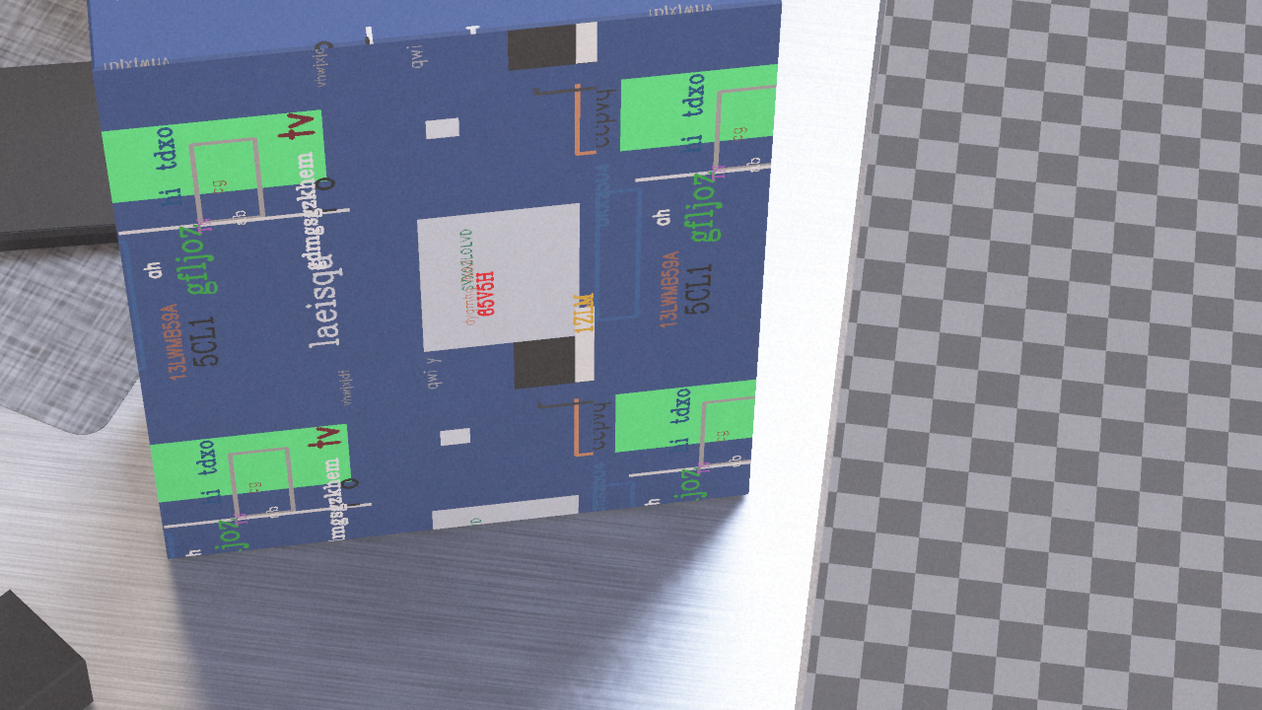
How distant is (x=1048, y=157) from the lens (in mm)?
1995

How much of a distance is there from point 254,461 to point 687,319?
12.8 cm

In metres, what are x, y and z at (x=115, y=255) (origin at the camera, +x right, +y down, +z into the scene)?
(-0.156, -0.030, 1.133)

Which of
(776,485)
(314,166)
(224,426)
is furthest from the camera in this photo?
(776,485)

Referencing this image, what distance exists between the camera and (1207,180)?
1.987 metres

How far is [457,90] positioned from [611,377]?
0.434 feet

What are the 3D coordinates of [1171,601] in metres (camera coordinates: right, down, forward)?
(0.264, 0.120, 1.827)

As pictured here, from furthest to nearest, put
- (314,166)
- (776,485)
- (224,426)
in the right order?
(776,485), (224,426), (314,166)

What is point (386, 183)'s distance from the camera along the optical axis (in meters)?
0.947

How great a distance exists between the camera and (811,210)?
1148 millimetres

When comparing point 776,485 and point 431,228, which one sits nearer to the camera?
point 431,228

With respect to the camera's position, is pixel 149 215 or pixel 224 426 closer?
pixel 149 215

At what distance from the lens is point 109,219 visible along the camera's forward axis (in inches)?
44.52

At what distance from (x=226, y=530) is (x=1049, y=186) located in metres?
0.993

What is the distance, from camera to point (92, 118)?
1.155m

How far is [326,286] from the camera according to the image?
97.7 centimetres

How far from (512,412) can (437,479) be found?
3.6 cm

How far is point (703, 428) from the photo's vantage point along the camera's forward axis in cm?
105.3

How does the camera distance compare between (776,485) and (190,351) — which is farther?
(776,485)

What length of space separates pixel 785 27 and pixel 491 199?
25.8cm

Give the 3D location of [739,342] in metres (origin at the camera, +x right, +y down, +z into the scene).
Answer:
(0.030, -0.003, 1.023)

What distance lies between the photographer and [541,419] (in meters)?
1.039

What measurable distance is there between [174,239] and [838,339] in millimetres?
245
